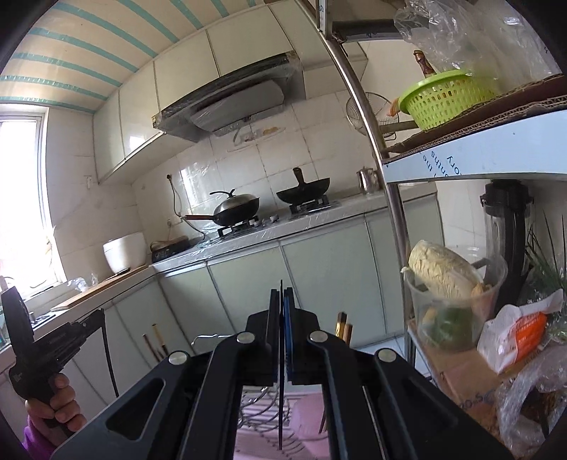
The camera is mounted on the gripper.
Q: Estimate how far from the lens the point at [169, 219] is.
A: 1.628 m
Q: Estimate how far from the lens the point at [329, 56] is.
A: 0.857 m
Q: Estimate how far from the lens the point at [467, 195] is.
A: 0.567 m
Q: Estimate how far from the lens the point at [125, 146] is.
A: 1.142 m
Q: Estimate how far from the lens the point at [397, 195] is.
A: 0.417 m
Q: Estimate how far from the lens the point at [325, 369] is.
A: 0.067 m
